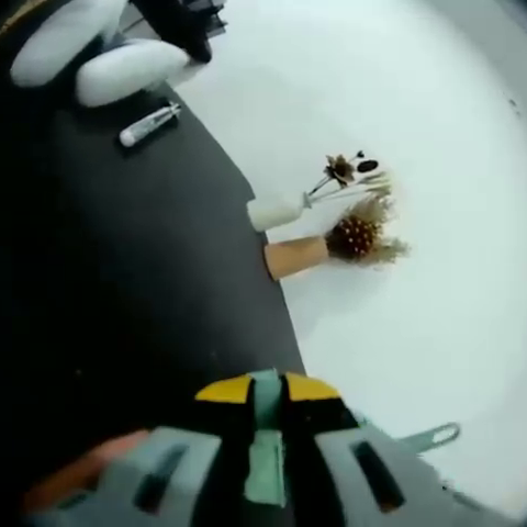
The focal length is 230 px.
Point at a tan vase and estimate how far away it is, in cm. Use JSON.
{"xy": [291, 257], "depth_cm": 51.0}
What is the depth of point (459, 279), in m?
0.58
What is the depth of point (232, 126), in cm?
68.1
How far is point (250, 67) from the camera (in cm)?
66.0
